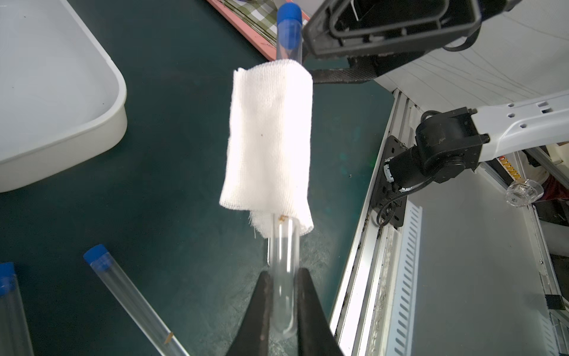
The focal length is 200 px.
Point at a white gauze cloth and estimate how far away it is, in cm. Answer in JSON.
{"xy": [273, 172], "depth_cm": 9.1}
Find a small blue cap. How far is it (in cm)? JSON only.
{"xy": [289, 11], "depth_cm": 10.5}
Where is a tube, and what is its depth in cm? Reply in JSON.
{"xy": [97, 256], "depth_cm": 18.4}
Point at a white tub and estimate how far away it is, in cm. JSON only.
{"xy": [62, 82], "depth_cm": 23.9}
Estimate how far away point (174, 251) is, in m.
0.218
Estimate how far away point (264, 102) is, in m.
0.095
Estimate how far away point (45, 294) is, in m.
0.170
